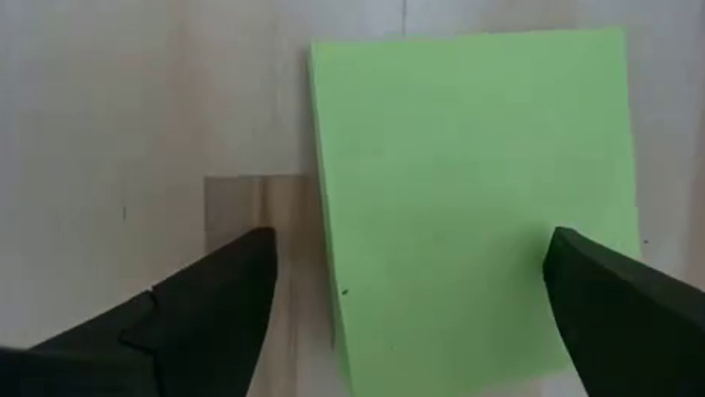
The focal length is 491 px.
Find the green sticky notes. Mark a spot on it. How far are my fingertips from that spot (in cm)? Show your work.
Where the fingertips would meet: at (414, 248), depth ≈ 10.9 cm
Green sticky notes: at (474, 212), depth ≈ 10.7 cm
Forward = object depth - fingertip depth = 10.7 - 10.9 = -0.2 cm
Right of the fingertips ≈ 1.3 cm
Down from the fingertips ≈ -0.8 cm
Total distance = √(forward² + right² + down²) = √((-0.2)² + 1.3² + (-0.8)²) = 1.5 cm
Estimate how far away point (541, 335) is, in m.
0.11
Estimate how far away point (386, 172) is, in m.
0.10
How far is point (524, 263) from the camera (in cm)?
11.0
